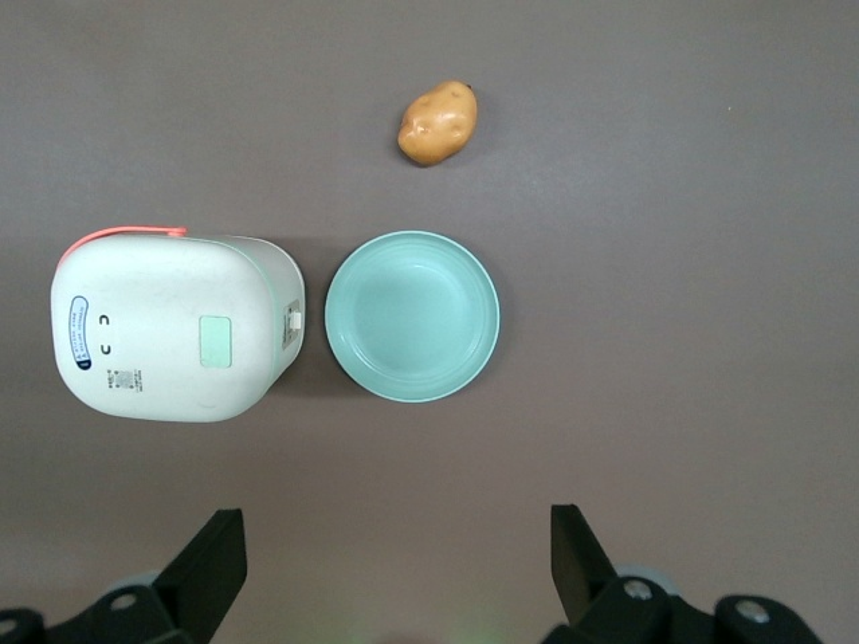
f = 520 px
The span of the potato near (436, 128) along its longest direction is 90 millimeters.
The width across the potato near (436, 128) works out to 64 millimeters.
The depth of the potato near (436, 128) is 519 millimeters.
